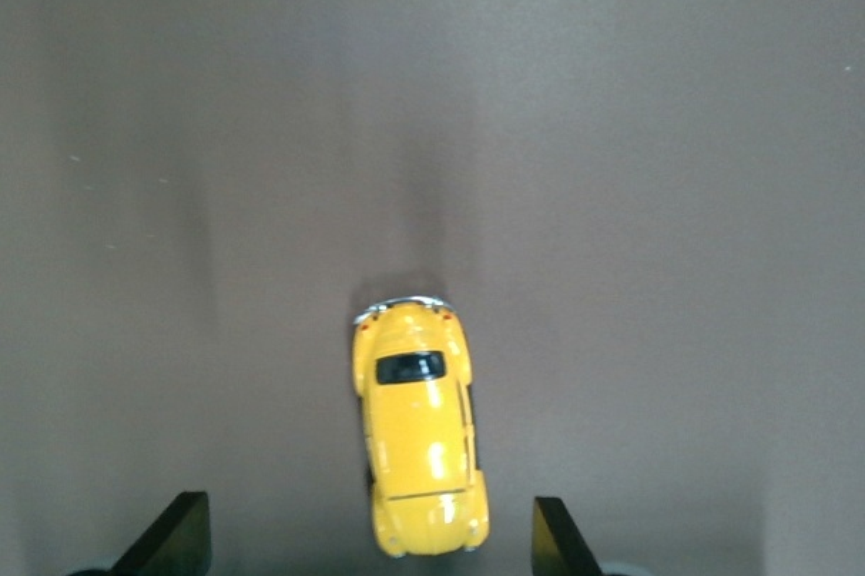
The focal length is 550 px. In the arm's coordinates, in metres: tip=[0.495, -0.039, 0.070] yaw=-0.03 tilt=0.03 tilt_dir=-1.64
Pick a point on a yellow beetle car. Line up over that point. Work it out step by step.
Yellow beetle car: at (419, 424)
Where the gripper would land: (382, 453)
Offset right in the image ≈ 0.014 m
Offset up in the image ≈ 0.011 m
Image right, in the arm's axes = (cos(yaw), sin(yaw)) = (cos(-0.03), sin(-0.03)) = (1.000, -0.030)
Image up, in the arm's axes = (-sin(yaw), cos(yaw)) = (0.030, 1.000)
Move = offset right * image right + offset up * image up = 0.014 * (1.000, -0.030) + 0.011 * (0.030, 1.000) = (0.014, 0.011) m
New position = tip + move = (0.495, -0.039) + (0.014, 0.011) = (0.509, -0.028) m
Length of the move = sqrt(0.014^2 + 0.011^2) = 0.018 m
Already lined up (within 0.02 m)? 0.018 < 0.02, so yes
